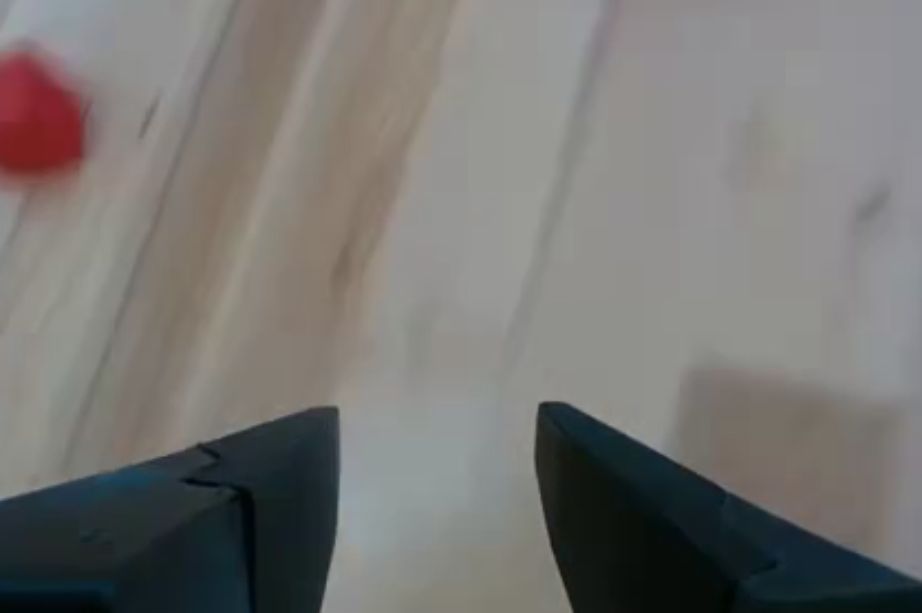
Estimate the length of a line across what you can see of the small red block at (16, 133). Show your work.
Physical span ≈ 4.1 cm
Edges: (16, 51), (16, 179)
Span in the image = 179 − 51 = 128 px
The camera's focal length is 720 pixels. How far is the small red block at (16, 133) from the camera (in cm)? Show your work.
Depth = focal length × physical span ÷ span in the image = 720 × 4.1 ÷ 128 = 23.1 cm
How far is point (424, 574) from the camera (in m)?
0.182
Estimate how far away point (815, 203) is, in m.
0.181
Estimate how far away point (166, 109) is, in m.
0.243
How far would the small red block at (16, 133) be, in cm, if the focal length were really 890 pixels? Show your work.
Depth = focal length × physical span ÷ span in the image = 890 × 4.1 ÷ 128 = 28.5 cm
